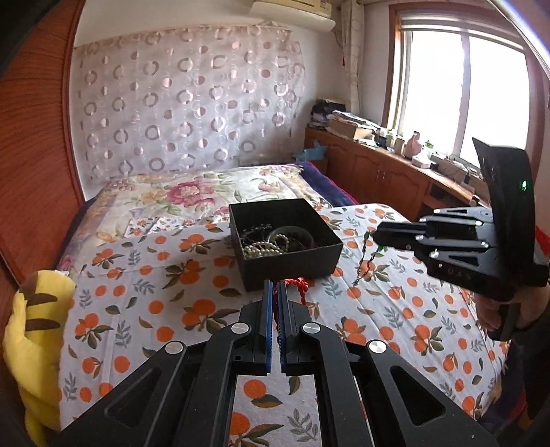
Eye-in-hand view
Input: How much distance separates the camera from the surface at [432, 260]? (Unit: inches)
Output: Roughly 4.9 in.
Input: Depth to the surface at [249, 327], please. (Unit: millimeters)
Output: Depth: 78 mm.
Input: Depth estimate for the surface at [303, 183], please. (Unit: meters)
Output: Somewhere near 1.275 m.
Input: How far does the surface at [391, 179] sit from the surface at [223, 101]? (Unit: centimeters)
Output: About 160.0 cm.
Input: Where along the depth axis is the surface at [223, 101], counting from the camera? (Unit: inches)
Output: 65.4 in from the camera.
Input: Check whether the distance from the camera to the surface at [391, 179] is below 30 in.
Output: no
